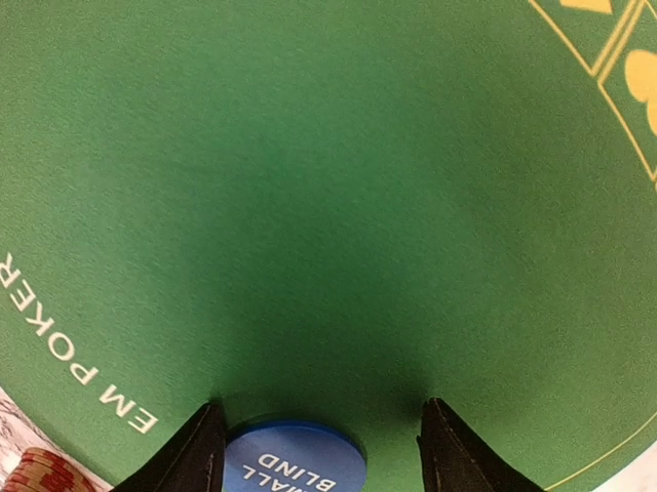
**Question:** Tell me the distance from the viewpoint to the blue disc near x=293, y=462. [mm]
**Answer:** 94

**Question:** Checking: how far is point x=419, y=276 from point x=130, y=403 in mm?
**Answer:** 93

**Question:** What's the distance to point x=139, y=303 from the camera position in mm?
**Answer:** 83

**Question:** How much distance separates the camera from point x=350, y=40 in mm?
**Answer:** 71

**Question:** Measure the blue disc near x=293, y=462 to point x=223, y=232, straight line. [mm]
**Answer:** 73

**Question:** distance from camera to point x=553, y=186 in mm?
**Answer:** 82

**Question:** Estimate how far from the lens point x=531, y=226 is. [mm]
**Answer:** 84

